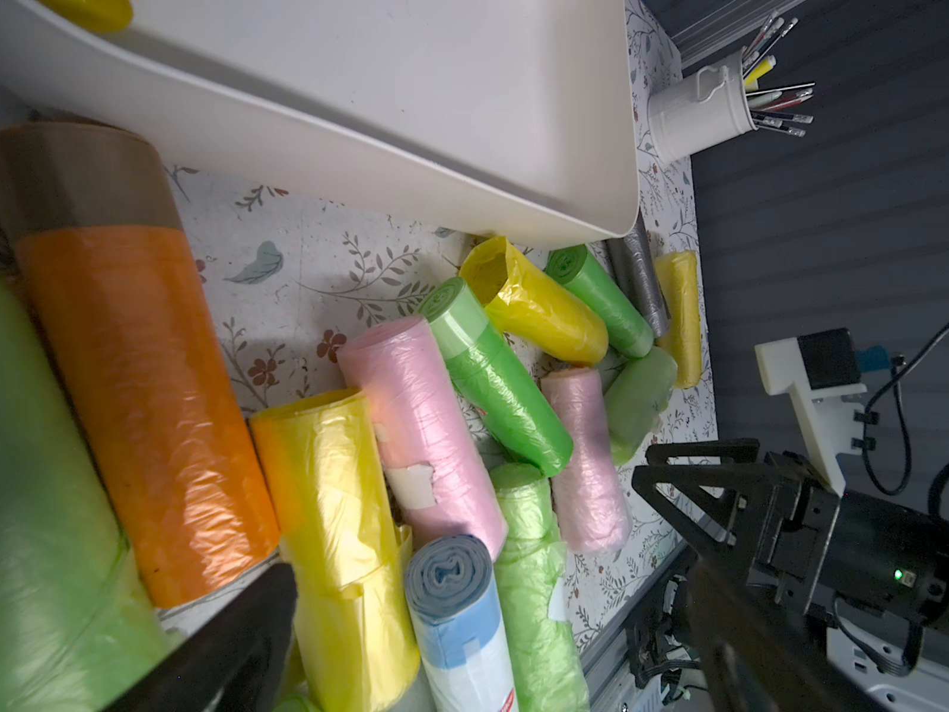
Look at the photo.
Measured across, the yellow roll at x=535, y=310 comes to 45 mm.
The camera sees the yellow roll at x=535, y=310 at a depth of 268 mm.
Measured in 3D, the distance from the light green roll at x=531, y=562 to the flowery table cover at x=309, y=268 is 203 mm.
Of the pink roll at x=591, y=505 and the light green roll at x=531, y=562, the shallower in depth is the light green roll.
